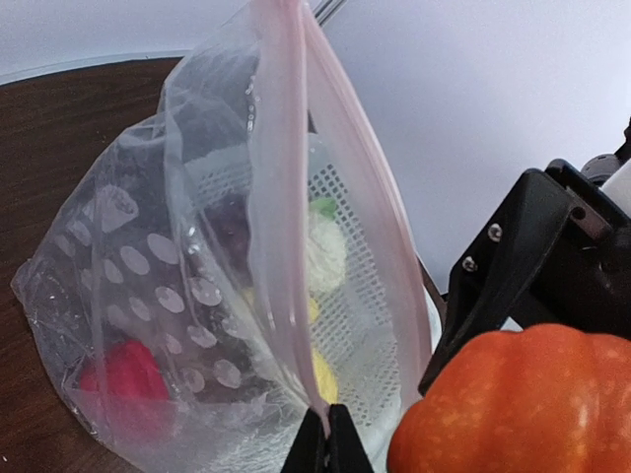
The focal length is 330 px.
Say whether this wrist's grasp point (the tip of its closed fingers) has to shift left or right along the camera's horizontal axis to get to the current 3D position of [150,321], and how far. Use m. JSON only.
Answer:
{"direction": "left", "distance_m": 0.147}

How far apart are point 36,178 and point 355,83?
0.623 metres

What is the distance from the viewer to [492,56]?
49.3 centimetres

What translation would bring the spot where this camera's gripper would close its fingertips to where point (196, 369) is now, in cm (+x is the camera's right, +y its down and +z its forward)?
(-10.5, 4.7, 15.2)

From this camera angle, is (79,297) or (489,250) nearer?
(489,250)

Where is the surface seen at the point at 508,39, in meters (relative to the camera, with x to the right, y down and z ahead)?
(0.338, -0.379, 0.462)

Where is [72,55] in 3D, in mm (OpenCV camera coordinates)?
(-374, -284, 338)

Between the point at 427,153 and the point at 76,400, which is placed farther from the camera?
the point at 427,153

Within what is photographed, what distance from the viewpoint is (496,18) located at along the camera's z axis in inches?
17.91

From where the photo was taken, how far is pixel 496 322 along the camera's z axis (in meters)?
0.081

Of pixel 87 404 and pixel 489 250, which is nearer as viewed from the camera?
pixel 489 250

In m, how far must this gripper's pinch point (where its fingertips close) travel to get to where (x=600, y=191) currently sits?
0.131

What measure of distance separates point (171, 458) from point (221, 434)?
2.11 inches

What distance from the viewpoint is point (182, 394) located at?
235 millimetres

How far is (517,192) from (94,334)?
0.311 meters

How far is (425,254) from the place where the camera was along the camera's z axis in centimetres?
73.6

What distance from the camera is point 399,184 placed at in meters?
0.705

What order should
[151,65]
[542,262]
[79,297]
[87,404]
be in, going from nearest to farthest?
1. [542,262]
2. [87,404]
3. [79,297]
4. [151,65]

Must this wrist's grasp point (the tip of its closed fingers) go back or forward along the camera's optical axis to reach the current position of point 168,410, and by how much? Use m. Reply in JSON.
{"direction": "forward", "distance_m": 0.135}

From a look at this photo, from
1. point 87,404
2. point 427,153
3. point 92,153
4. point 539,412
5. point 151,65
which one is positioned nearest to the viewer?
point 539,412

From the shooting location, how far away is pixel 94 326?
0.772ft

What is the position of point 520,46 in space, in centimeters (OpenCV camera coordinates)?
(35.8, -36.4, 45.5)

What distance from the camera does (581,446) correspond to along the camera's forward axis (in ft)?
0.116

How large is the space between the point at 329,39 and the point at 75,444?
825 millimetres

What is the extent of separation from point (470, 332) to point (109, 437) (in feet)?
0.971

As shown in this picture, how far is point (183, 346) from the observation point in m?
0.249

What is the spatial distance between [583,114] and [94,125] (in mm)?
780
